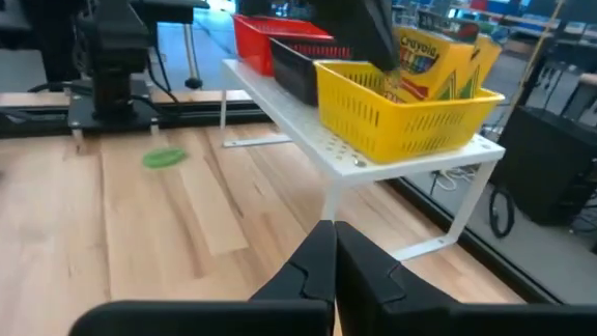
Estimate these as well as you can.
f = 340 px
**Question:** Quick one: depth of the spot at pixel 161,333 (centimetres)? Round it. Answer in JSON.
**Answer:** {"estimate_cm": 3}

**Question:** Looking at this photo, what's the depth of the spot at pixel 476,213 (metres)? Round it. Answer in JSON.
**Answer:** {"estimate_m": 2.03}

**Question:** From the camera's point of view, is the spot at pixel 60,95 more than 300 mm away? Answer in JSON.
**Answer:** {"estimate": true}

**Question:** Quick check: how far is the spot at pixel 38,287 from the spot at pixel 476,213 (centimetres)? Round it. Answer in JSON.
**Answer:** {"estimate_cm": 220}

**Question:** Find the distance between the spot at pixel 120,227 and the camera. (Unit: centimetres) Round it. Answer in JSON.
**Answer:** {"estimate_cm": 36}

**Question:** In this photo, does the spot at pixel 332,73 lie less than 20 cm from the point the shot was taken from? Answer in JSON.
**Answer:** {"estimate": false}

